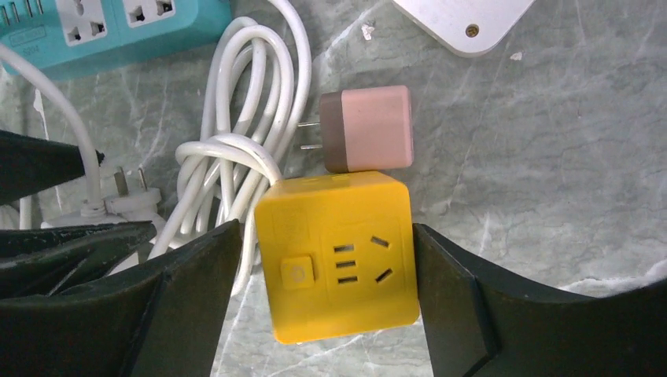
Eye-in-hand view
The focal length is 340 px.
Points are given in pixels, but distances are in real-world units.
**Question:** Please estimate how far point (216, 187) lies from point (643, 192).
**Answer:** 233 mm

**Question:** How far is point (338, 117) from me, looking through this camera?
**Answer:** 166 mm

**Question:** distance camera point (49, 106)
**Answer:** 261 mm

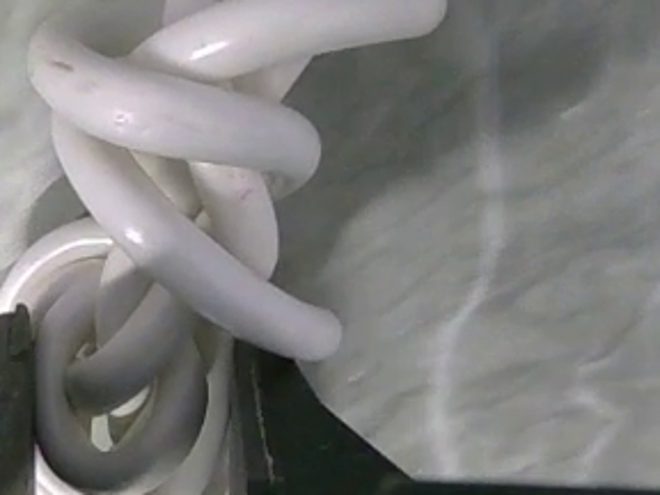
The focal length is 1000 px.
**Question:** Please estimate how far point (596, 285) lies from point (551, 459).
**Answer:** 41 mm

**Question:** How far is point (1, 186) from me, looking through this camera?
**Answer:** 157 mm

**Question:** distance camera point (551, 459)
**Answer:** 193 mm

